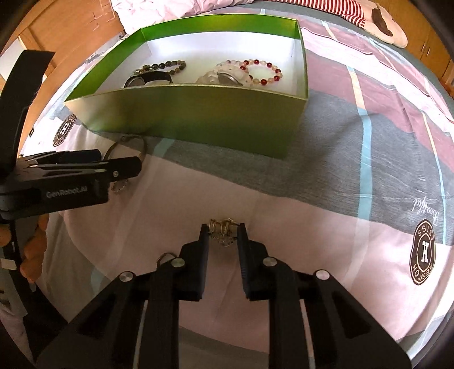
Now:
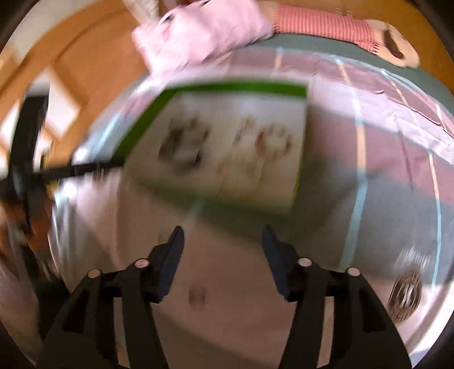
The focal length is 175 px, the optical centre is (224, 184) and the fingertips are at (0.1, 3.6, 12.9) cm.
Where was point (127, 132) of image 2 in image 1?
[89, 70]
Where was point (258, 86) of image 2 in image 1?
[240, 24]
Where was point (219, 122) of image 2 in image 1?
[195, 60]
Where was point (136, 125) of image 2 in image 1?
[99, 64]
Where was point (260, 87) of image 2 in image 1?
[242, 24]
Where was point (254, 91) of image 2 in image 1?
[235, 30]
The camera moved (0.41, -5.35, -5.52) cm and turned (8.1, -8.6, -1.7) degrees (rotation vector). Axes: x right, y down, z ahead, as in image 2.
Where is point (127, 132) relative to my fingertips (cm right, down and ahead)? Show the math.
In image 1: (89, 70)
Lens distortion: too large to triangulate
Depth: about 26.5 cm
Right of the camera: about -17.0 cm
Down from the camera: about -9.3 cm
Offset = (right, down, depth) - fingertips = (-17.0, -9.3, 26.5) - (0.1, 3.6, 12.9) = (-17.1, -12.9, 13.6) cm
Would closing now pinch that exact spot? no
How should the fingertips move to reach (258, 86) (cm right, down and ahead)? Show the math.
In image 1: (240, 24)
Lens distortion: too large to triangulate
Depth: about 26.2 cm
Right of the camera: about 5.8 cm
Down from the camera: about -16.7 cm
Offset = (right, down, depth) - fingertips = (5.8, -16.7, 26.2) - (0.1, 3.6, 12.9) = (5.7, -20.3, 13.3) cm
Would closing now pinch that exact spot? no
